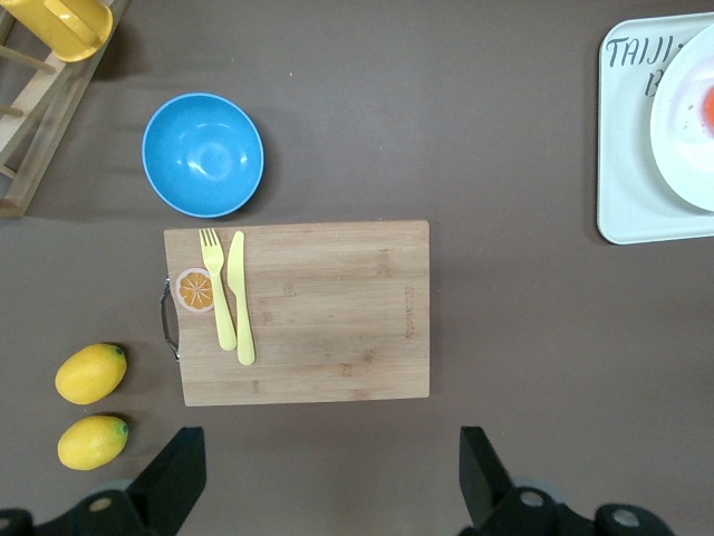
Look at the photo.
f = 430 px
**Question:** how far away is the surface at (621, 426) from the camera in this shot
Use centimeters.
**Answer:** Somewhere near 60.9 centimeters.

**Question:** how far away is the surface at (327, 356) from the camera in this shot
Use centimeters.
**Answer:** Somewhere near 56.8 centimeters.

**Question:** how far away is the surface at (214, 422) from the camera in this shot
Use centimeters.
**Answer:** Somewhere near 59.7 centimeters.

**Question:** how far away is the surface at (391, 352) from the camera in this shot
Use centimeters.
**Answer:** Somewhere near 56.8 centimeters.

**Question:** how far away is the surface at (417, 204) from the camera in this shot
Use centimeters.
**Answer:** Somewhere near 54.6 centimeters.

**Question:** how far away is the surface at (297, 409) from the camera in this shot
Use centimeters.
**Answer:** Somewhere near 59.5 centimeters.

